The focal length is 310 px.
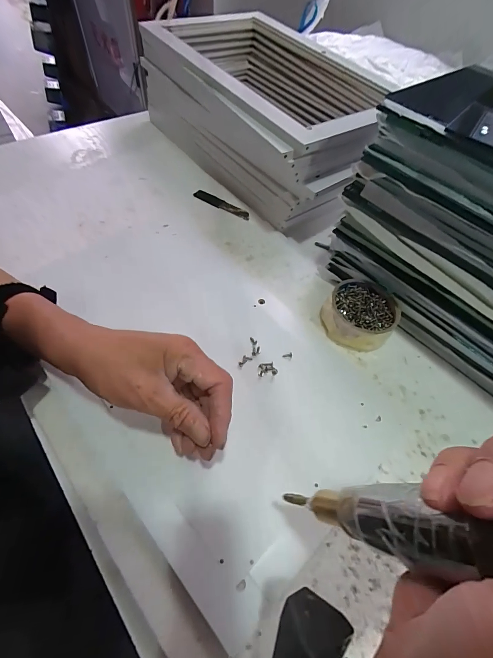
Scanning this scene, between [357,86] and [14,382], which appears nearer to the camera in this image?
[14,382]

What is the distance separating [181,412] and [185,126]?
566mm

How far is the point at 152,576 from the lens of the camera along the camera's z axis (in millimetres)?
241

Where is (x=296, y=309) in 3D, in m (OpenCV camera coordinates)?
(0.065, -0.026, 0.405)

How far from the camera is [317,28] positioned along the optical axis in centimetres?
66.6

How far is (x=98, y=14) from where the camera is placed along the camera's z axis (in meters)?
1.45

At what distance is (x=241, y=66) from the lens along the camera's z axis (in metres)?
0.63

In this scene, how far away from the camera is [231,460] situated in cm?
28.5

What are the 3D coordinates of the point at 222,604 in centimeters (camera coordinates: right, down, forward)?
(-1.8, 20.6, 23.1)

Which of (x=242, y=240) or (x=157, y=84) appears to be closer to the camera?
(x=242, y=240)

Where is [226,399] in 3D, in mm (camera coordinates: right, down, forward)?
(-16, 55, 242)

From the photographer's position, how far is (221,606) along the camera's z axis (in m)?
0.23

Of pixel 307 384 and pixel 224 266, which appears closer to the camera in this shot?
pixel 307 384

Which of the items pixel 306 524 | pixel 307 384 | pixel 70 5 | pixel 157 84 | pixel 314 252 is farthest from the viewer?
pixel 70 5

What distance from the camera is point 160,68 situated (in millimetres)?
533

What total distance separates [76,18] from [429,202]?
7.414ft

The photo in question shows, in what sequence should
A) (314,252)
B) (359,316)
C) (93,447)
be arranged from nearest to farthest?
(93,447)
(359,316)
(314,252)

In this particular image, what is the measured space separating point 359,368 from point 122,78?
6.737 ft

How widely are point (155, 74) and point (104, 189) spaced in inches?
9.75

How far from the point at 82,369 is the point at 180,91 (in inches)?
20.25

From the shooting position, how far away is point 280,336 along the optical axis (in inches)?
14.46

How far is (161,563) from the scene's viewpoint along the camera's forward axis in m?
0.24

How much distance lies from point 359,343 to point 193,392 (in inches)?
8.28
